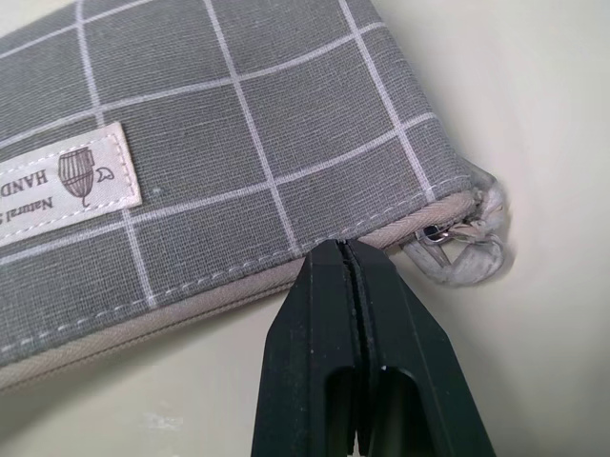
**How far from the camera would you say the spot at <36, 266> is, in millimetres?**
92

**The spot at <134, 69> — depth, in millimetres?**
107

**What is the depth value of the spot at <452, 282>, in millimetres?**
98

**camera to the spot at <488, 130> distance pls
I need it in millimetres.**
114

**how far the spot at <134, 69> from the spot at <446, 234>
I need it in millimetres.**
98

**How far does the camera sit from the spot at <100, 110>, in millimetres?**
104

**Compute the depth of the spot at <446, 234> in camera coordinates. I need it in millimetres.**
98

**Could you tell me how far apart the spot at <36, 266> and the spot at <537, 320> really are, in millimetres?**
127

